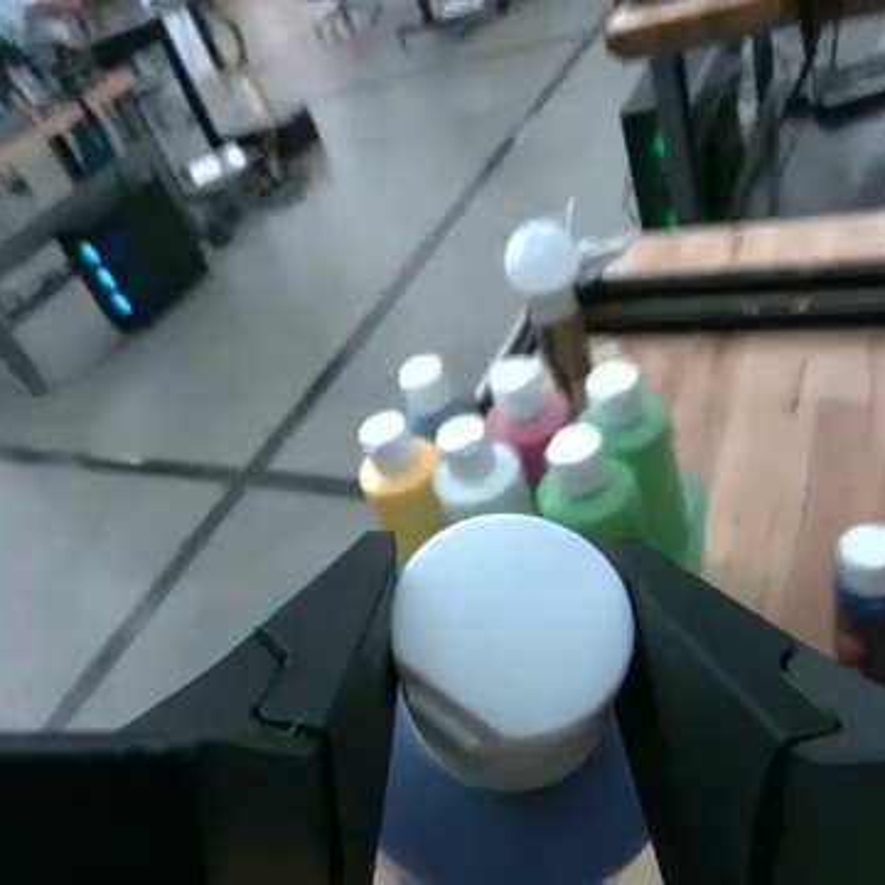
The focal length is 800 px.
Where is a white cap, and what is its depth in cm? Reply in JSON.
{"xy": [515, 642], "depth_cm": 8.6}
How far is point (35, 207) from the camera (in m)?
3.47
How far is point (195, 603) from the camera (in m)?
1.99
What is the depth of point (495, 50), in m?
4.94
